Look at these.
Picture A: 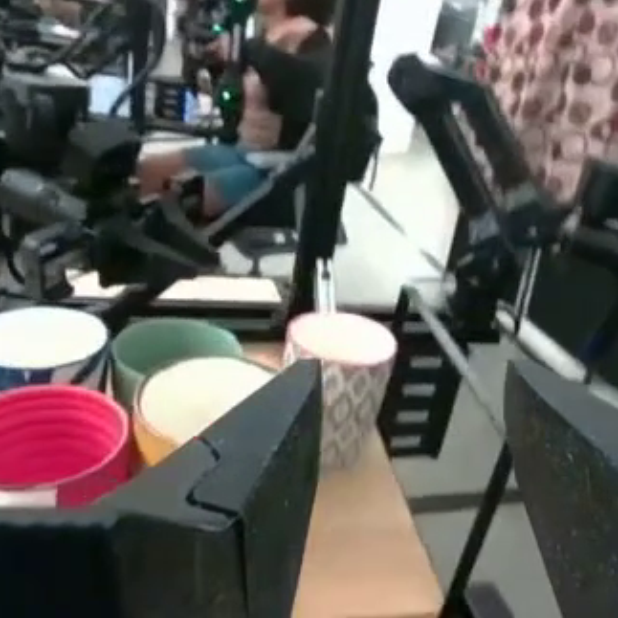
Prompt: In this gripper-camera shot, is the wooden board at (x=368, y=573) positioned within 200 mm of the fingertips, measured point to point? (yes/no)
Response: No.

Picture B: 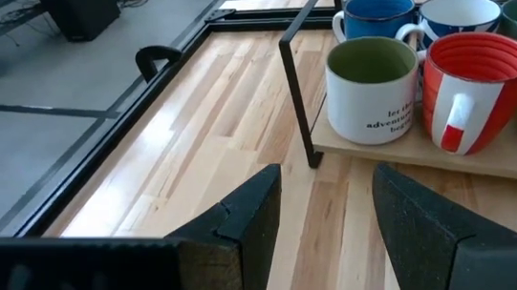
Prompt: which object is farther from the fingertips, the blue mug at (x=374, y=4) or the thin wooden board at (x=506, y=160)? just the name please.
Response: The blue mug.

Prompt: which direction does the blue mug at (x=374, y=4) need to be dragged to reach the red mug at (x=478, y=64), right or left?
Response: Right.

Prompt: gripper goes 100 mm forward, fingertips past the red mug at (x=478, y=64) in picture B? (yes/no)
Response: No.

